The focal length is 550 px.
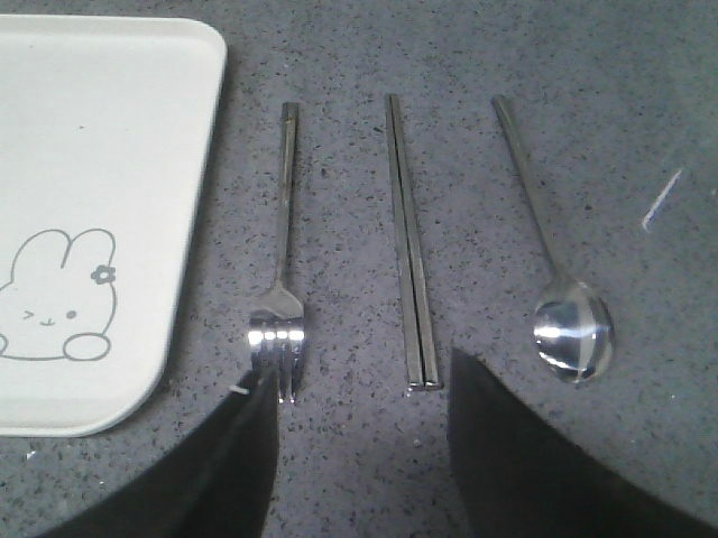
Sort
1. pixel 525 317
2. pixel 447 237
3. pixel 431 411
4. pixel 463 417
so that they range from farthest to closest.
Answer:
pixel 447 237 → pixel 525 317 → pixel 431 411 → pixel 463 417

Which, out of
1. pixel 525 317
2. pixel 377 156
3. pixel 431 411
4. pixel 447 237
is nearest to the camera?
pixel 431 411

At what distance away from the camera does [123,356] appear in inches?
9.75

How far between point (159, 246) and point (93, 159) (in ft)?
0.24

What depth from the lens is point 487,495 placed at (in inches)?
3.52

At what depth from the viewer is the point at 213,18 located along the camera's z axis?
0.38 meters

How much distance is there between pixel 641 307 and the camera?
0.878 ft

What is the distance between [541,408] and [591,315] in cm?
5.3

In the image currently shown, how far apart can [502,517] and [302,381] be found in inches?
6.69

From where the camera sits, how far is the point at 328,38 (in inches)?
14.69

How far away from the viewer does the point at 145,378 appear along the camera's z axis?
24.1 cm

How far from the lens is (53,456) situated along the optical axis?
0.740 feet

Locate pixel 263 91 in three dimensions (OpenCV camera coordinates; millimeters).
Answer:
(-57, -103, 345)

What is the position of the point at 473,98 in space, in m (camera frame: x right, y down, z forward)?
(0.074, -0.098, 0.344)

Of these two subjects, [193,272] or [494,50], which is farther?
[494,50]

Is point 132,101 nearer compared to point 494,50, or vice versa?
point 132,101

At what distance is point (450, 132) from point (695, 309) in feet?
0.52

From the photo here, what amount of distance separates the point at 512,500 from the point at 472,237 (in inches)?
8.62

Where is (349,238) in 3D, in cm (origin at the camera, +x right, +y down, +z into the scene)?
(-0.3, -0.9, 28.6)

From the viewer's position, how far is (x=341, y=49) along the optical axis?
14.47 inches

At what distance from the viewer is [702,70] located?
0.36 m

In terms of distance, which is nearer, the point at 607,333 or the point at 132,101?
the point at 607,333

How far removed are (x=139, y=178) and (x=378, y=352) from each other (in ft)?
0.54
